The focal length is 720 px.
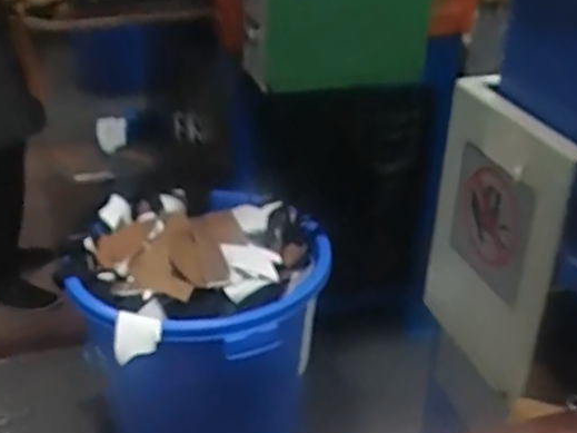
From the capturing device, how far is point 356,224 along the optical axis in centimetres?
201.1

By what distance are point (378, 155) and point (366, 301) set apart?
48.7 cm

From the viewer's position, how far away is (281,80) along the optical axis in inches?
61.73

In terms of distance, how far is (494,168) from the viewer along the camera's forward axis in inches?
27.12

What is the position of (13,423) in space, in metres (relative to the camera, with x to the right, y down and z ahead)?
(-0.782, 0.589, 2.048)

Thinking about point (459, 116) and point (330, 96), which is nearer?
point (459, 116)

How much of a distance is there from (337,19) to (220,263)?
592mm

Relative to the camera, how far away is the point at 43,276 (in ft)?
8.642

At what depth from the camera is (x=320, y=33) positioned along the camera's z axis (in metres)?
1.445

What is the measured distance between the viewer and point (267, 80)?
1588mm

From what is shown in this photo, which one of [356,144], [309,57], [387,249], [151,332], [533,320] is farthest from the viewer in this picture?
[387,249]

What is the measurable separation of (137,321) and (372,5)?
750 millimetres

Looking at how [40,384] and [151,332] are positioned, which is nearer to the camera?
[151,332]

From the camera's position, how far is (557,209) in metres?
0.606

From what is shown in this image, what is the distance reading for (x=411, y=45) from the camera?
152.5cm

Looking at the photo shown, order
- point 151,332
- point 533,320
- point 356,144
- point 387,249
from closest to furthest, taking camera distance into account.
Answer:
point 533,320, point 151,332, point 356,144, point 387,249

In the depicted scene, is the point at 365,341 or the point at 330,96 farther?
the point at 365,341

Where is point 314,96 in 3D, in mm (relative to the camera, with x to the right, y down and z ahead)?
(57, -269, 1624)

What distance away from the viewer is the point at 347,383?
2.167 metres

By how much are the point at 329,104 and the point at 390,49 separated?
0.207 meters

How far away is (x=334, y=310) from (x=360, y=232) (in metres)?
0.258

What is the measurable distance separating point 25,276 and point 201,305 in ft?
4.881

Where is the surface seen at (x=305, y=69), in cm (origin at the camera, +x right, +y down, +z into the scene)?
(3.5, -31.2, 154.2)
